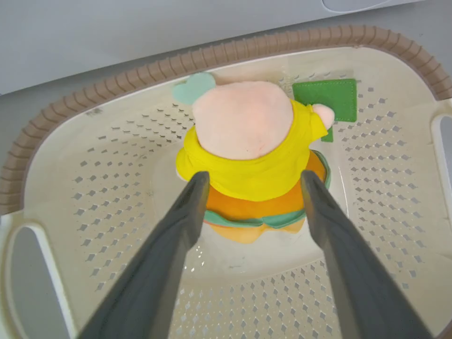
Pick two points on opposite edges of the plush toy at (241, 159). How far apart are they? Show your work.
Real span ~ 15.0 cm
Endpoints: (177, 154), (327, 166)
Span in pixels = sqrt((327 - 177)**2 + (166 - 154)**2) = 150 px
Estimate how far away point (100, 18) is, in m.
0.181
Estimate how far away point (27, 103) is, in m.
0.287
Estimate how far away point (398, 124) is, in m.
0.188
